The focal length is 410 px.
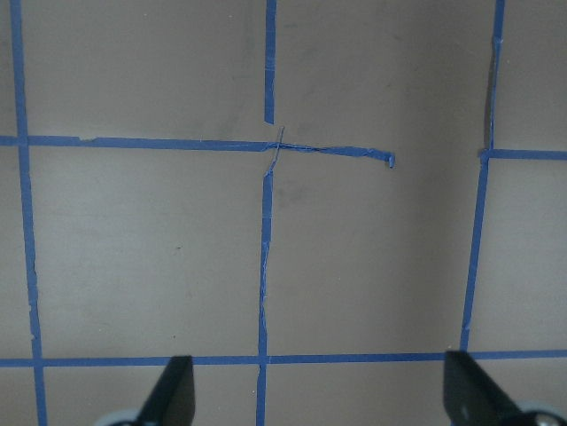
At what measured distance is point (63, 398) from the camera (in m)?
0.462

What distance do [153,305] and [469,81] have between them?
0.418m

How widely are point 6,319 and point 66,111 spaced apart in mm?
233

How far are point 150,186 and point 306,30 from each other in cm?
22.6

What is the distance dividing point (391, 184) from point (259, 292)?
0.188 m

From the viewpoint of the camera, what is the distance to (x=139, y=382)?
46.6 cm

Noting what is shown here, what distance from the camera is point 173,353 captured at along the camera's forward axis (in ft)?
1.522

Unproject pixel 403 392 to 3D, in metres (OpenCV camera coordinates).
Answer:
(0.144, 0.216, 0.498)

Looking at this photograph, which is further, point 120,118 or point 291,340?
point 291,340

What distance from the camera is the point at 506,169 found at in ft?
1.500

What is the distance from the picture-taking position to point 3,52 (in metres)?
0.393

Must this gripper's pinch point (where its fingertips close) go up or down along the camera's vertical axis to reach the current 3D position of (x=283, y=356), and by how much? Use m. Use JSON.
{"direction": "down", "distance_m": 0.106}

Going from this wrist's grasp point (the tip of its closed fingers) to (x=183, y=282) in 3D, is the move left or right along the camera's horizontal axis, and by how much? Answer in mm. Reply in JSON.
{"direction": "left", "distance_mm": 122}

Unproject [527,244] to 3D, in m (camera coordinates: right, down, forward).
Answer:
(0.282, 0.035, 0.476)

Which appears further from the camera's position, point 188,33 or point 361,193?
point 361,193

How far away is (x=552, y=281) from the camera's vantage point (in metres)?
0.487

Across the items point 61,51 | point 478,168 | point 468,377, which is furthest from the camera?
point 478,168

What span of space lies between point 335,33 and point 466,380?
37.2 centimetres

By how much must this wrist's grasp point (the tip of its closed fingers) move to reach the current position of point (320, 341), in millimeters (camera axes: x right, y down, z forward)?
(29, 89, 316)

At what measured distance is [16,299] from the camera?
1.436ft

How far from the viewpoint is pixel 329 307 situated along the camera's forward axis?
1.540 ft

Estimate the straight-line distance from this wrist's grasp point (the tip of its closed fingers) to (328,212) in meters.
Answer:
0.297

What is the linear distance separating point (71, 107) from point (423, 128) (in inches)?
14.29

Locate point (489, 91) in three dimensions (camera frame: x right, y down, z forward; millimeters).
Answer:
(220, -131, 440)

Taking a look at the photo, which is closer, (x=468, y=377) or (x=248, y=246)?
(x=468, y=377)

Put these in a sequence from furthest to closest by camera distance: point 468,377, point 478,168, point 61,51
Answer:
point 478,168
point 61,51
point 468,377

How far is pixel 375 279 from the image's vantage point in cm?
46.8
